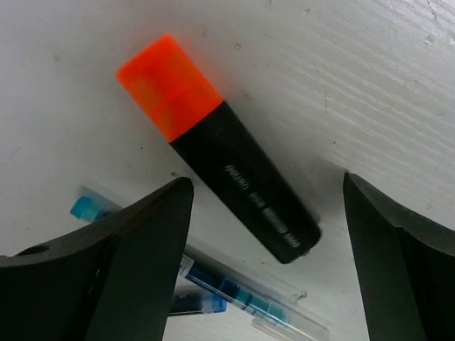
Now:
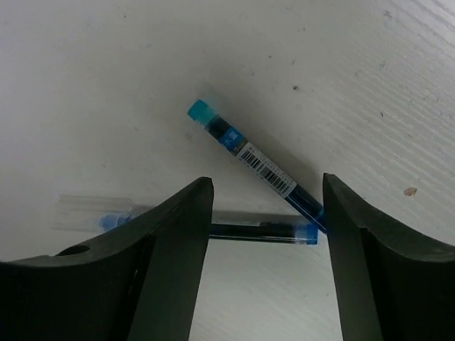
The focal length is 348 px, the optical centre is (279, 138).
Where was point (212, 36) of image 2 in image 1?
[81, 134]
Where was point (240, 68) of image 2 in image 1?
[116, 162]
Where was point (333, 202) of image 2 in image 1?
on the gripper
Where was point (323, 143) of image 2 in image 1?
[212, 220]
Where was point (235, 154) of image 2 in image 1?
hidden
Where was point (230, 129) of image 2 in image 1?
hidden
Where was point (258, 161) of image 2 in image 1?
hidden
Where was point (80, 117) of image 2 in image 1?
out of view
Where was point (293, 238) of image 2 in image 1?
[202, 308]
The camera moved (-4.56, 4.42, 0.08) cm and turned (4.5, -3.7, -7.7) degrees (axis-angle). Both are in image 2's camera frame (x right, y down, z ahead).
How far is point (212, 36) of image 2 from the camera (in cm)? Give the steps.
In image 1: (81, 134)
Lens distortion: small
With the camera's turn undone = (81, 134) rotated by (-4.5, 3.7, 7.7) degrees = (110, 137)
Parallax in x = 110 - 212 = -102 px
Pixels from centre = 110 - 279 = -169 px
Depth = (focal length * move right - pixels from centre * move ahead) / parallax = (348 * (-4.56) - (-169) * 0.08) / (-102) = (-1586.88 - (-13.52)) / (-102) = -1573.36 / (-102) = 15.4 cm
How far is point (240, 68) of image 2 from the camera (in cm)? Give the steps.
In image 1: (116, 162)
Lens distortion: small
With the camera's turn undone = (116, 162) rotated by (-4.5, 3.7, 7.7) degrees = (138, 168)
Parallax in x = 138 - 240 = -102 px
Pixels from centre = 138 - 279 = -141 px
Depth = (focal length * move right - pixels from centre * move ahead) / parallax = (348 * (-4.56) - (-141) * 0.08) / (-102) = (-1586.88 - (-11.28)) / (-102) = -1575.6 / (-102) = 15.4 cm
